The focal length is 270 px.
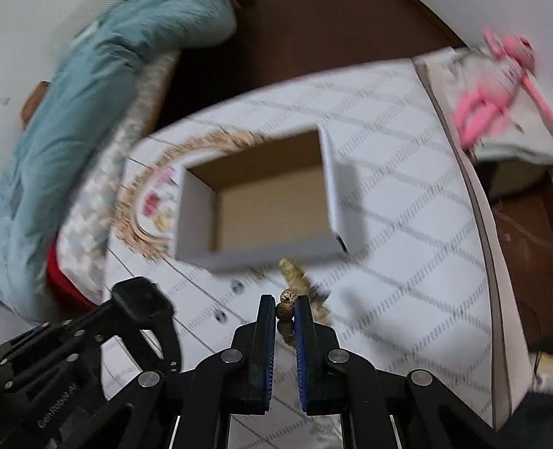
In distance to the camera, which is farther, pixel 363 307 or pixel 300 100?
pixel 300 100

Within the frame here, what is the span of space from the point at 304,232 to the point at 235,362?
0.234m

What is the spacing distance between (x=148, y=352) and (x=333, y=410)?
0.125 metres

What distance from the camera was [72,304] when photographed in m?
0.562

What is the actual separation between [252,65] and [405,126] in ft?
3.711

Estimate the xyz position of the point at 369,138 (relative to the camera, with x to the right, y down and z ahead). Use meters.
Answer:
(0.115, -0.109, 0.311)

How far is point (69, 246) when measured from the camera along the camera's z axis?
0.441 meters

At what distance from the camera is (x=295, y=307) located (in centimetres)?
11.0

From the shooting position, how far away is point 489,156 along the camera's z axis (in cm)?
42.0

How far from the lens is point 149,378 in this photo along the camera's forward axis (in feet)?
0.207

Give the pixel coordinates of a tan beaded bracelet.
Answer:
(293, 276)

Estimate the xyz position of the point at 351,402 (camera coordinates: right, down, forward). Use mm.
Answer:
(19, 45, 56)

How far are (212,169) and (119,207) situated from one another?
26.3cm

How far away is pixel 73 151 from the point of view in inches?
18.05

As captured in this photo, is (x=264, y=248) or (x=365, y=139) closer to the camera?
(x=264, y=248)

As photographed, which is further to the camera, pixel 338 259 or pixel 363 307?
pixel 338 259

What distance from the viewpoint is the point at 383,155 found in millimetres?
296

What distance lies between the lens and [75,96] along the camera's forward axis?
1.465 ft
